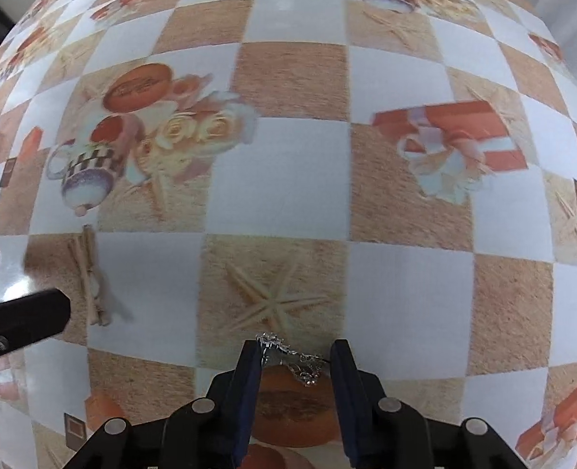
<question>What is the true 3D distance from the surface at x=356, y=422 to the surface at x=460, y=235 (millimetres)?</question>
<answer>107 millimetres</answer>
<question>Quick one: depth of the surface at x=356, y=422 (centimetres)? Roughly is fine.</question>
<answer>6 centimetres</answer>
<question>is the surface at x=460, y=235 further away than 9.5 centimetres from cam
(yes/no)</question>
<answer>yes</answer>
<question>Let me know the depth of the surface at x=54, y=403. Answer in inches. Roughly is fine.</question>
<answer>5 inches</answer>
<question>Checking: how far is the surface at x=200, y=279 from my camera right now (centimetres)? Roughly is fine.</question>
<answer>13 centimetres</answer>
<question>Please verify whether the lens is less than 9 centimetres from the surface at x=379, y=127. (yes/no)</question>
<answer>no</answer>
